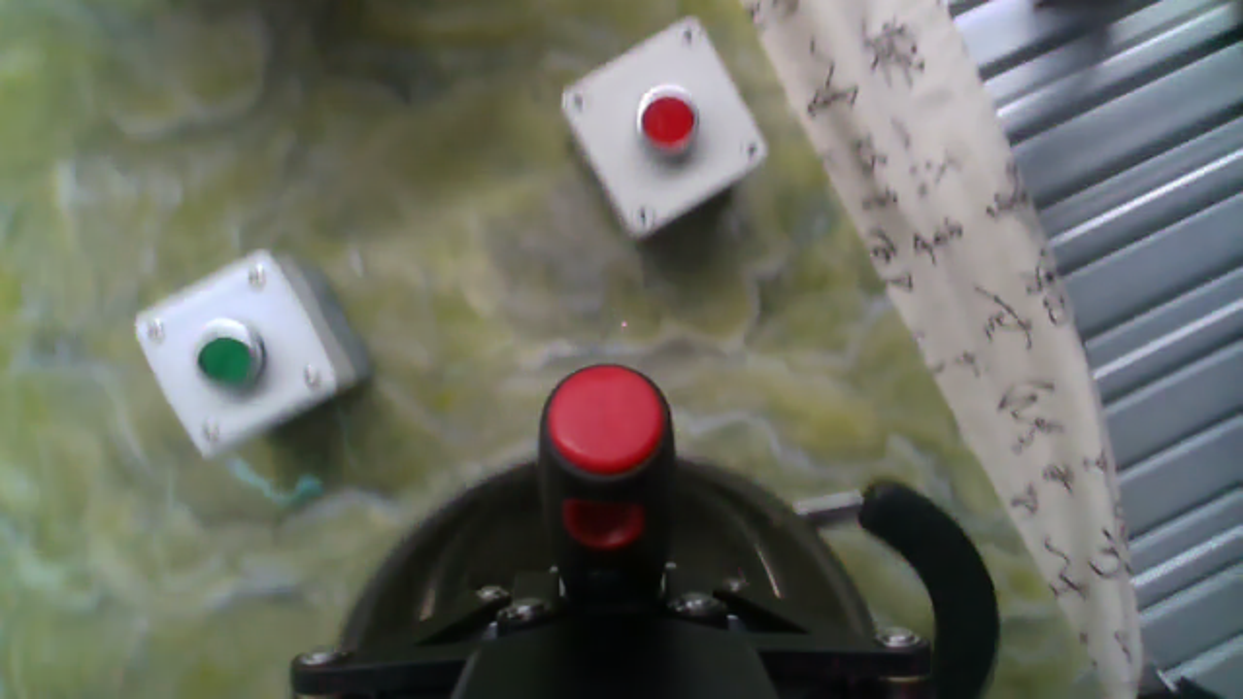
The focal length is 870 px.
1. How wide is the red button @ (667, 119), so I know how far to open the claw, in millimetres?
25 mm
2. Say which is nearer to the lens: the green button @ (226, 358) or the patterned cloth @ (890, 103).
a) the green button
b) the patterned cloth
a
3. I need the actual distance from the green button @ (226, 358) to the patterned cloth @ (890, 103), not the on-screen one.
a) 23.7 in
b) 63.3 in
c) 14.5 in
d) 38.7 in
c
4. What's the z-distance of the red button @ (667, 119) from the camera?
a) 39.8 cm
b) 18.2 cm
a
